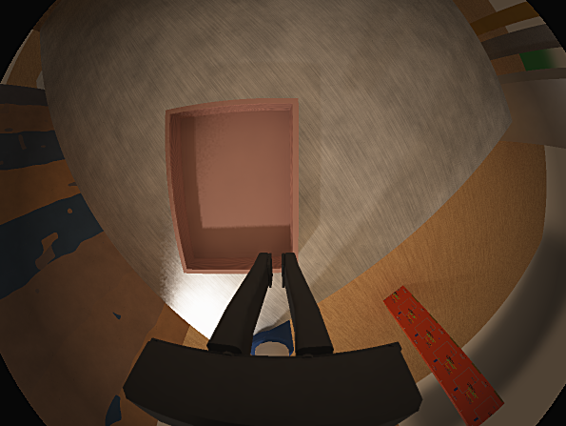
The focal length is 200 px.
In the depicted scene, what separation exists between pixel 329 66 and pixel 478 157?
37.3 cm

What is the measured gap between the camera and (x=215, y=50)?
0.685 feet

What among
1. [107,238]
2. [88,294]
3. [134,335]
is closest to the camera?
[88,294]

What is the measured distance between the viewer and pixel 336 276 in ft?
1.025

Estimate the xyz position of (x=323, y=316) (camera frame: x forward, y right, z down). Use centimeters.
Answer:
(137.1, 31.0, 79.8)

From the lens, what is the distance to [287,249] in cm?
29.0

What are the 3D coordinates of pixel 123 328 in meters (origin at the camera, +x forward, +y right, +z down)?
(0.354, -0.440, 0.306)

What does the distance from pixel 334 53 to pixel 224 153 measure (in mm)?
216

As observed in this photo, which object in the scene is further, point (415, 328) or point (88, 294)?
point (415, 328)

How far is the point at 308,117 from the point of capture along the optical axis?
0.246m

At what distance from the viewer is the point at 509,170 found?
1161 millimetres

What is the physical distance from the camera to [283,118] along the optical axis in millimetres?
241

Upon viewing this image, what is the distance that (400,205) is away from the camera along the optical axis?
0.941 ft

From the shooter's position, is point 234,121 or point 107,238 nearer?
point 234,121

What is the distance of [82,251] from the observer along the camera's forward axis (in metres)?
0.363

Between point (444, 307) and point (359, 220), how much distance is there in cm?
235.2

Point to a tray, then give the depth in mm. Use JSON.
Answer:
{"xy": [233, 182], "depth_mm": 259}

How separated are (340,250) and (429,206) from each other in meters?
0.188
